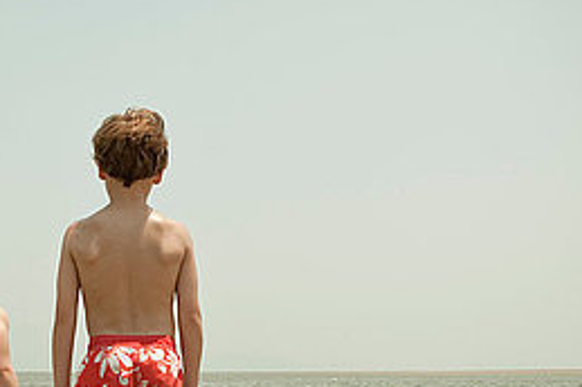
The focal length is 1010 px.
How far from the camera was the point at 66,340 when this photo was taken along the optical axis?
384cm

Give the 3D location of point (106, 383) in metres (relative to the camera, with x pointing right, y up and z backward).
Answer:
(-0.70, -0.73, -3.80)

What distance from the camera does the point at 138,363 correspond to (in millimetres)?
3814

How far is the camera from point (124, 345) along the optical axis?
3.85m

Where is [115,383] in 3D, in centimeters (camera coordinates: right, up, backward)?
(-67, -72, -379)

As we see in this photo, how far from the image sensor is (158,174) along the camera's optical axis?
399 cm

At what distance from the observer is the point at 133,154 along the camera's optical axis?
3.90m

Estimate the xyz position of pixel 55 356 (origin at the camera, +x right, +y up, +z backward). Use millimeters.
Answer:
(-908, -630, -3819)

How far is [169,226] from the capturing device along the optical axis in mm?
3964

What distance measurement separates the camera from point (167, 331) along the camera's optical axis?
12.9 ft

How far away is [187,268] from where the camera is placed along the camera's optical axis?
3.97 metres

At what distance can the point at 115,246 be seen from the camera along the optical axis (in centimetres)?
388
